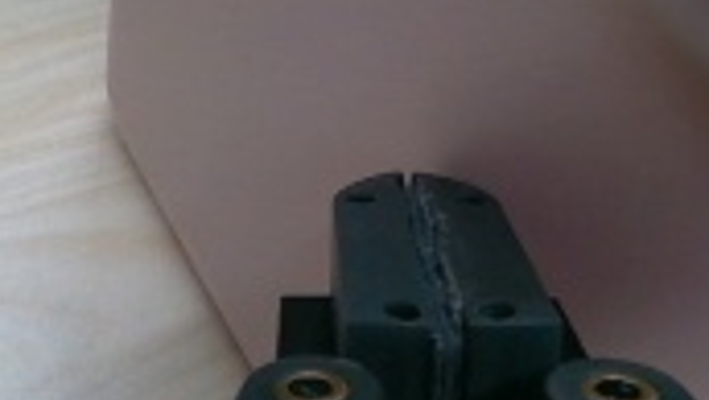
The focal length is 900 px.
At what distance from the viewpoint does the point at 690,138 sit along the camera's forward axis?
77 millimetres

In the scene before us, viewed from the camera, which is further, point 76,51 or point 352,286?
point 76,51

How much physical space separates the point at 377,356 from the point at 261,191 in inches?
3.15

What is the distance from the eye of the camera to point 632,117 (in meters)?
0.08

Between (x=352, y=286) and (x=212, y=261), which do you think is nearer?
(x=352, y=286)

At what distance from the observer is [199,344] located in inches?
7.10

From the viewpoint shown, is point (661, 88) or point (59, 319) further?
point (59, 319)

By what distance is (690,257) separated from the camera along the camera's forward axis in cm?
8.2

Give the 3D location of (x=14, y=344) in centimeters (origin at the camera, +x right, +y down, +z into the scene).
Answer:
(-6.5, 2.8, 17.0)

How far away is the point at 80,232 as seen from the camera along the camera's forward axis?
189 mm

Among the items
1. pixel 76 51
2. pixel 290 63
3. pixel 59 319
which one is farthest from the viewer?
pixel 76 51

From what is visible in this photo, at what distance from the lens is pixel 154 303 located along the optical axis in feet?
0.60

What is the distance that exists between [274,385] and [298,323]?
0.02 m

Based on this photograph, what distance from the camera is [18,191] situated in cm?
19.1

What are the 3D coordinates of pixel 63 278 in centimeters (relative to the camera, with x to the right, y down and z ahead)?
(-6.0, 1.6, 18.1)

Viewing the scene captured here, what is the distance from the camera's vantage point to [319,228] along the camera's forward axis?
141 millimetres

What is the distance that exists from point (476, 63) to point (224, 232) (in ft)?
0.30

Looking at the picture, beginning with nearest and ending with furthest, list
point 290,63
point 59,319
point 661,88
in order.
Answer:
point 661,88 < point 290,63 < point 59,319

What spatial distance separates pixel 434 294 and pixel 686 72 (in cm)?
3.0

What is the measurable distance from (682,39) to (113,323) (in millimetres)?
133

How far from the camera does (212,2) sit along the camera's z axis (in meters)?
0.14

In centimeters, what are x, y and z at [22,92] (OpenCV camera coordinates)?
(-7.8, -2.5, 20.8)

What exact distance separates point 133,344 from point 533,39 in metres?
0.12
